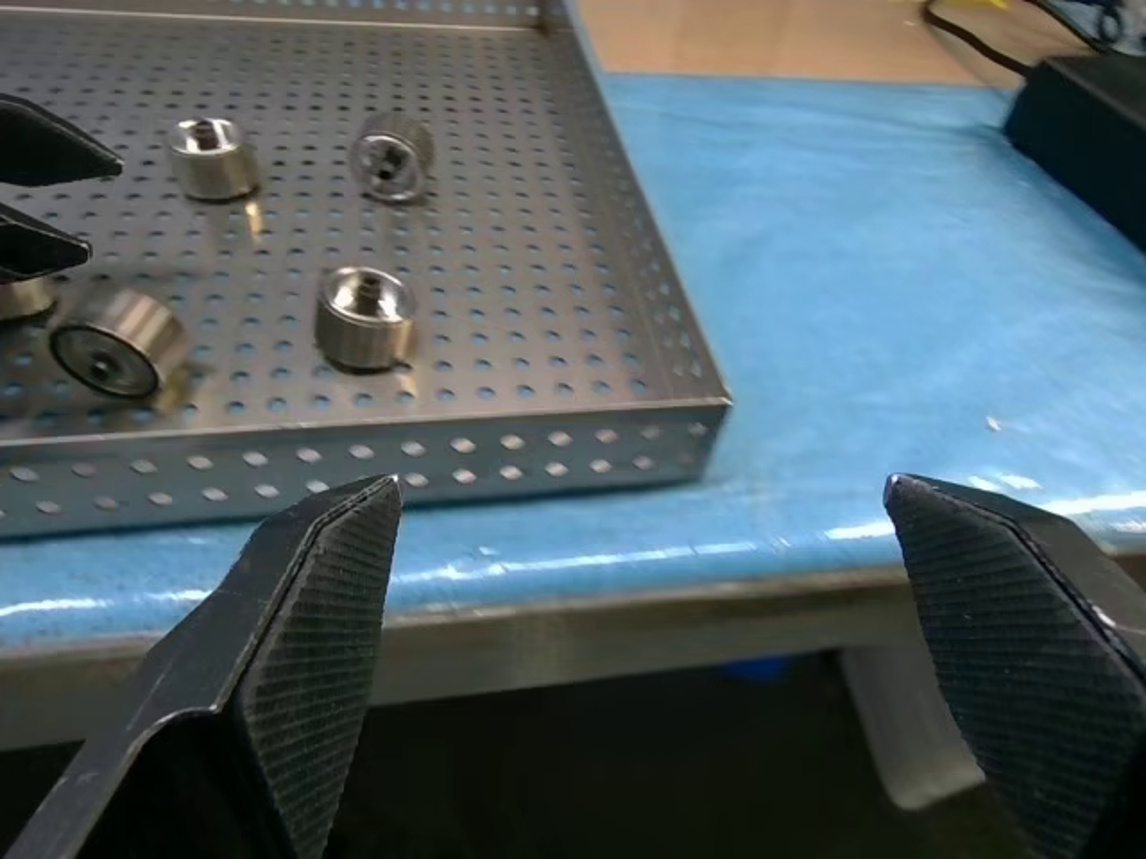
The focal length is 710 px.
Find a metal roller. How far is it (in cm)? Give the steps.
Pixel: (120, 340)
Opposite edges: (83, 382), (160, 305)
Span in the image = sqrt((160 - 83)^2 + (382 - 305)^2) = 109 px
Actual span ≈ 3.8 cm
Depth = focal length * actual span / span in the image = 710 * 3.8 / 109 = 24.8 cm
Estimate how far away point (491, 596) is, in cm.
22.4
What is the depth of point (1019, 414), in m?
0.294
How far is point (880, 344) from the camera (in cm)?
31.3
